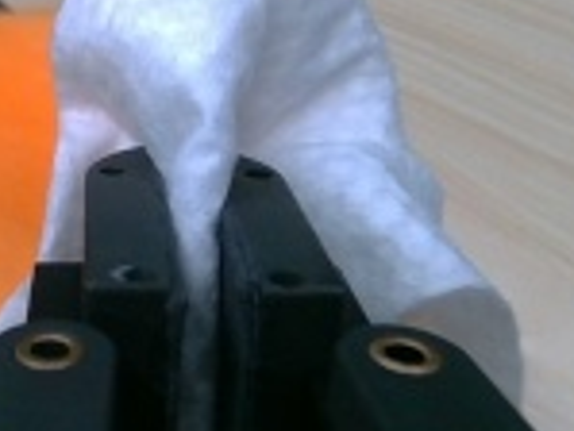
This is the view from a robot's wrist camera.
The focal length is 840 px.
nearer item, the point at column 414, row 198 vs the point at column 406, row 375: the point at column 406, row 375
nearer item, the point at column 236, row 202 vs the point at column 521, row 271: the point at column 236, row 202
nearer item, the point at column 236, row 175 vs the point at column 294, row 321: the point at column 294, row 321
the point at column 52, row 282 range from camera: 0.081 m
